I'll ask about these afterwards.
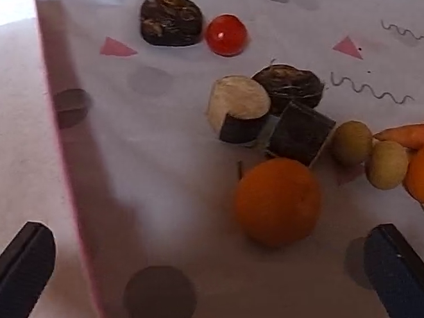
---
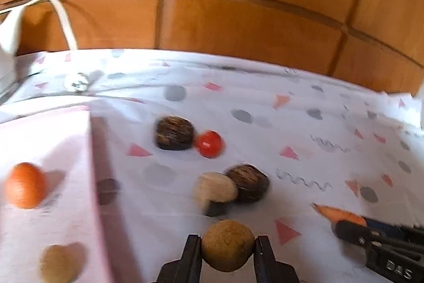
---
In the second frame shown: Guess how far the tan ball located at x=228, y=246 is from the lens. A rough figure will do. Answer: In camera coordinates, the tan ball located at x=228, y=246 has a depth of 11 cm.
